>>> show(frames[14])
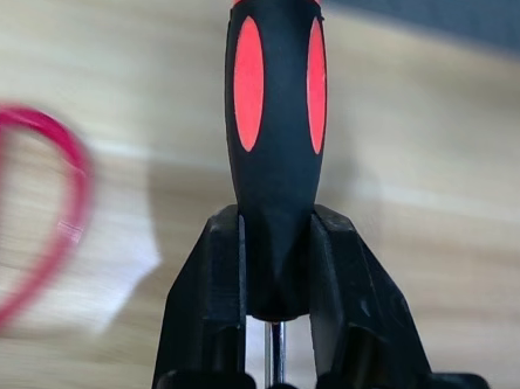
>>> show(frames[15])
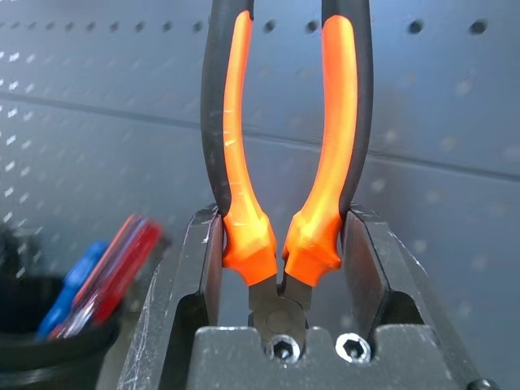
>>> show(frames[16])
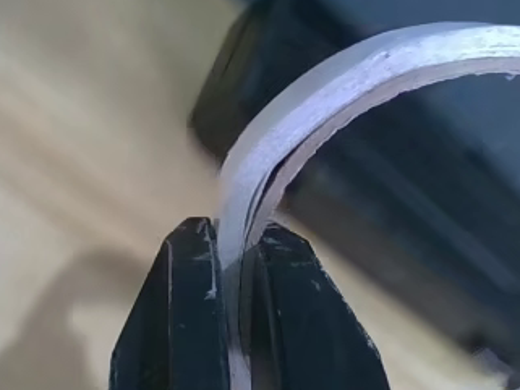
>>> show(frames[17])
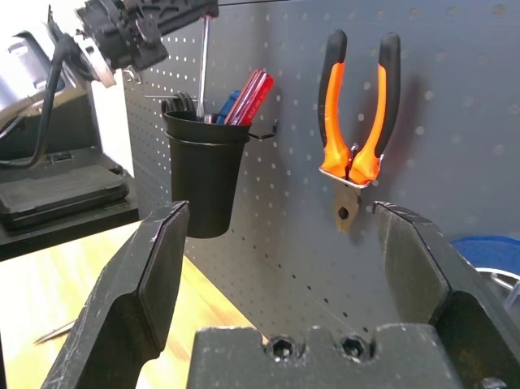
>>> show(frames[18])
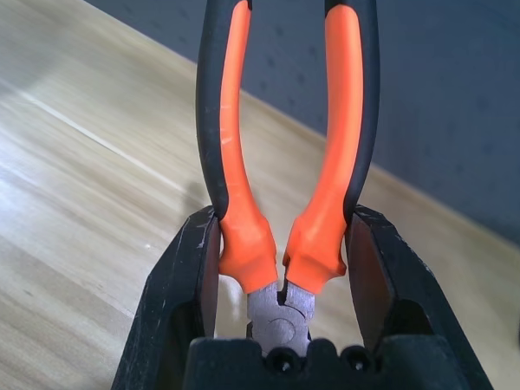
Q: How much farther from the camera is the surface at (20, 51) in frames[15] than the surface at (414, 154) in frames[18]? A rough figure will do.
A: 58 mm
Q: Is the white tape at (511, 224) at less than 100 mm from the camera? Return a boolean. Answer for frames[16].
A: false
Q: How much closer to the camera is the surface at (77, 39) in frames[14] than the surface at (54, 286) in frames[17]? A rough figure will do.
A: 328 mm
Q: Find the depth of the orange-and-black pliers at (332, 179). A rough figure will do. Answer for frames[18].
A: 111 mm
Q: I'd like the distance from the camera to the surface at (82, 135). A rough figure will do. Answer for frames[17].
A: 1433 mm
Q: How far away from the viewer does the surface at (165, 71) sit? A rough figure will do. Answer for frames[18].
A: 261 mm
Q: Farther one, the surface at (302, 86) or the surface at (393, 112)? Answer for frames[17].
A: the surface at (302, 86)
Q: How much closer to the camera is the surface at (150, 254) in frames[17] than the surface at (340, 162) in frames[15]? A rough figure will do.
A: 32 mm
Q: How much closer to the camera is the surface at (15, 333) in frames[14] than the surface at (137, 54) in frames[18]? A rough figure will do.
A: 108 mm
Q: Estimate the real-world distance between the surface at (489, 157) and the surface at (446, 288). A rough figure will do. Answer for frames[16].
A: 71 mm
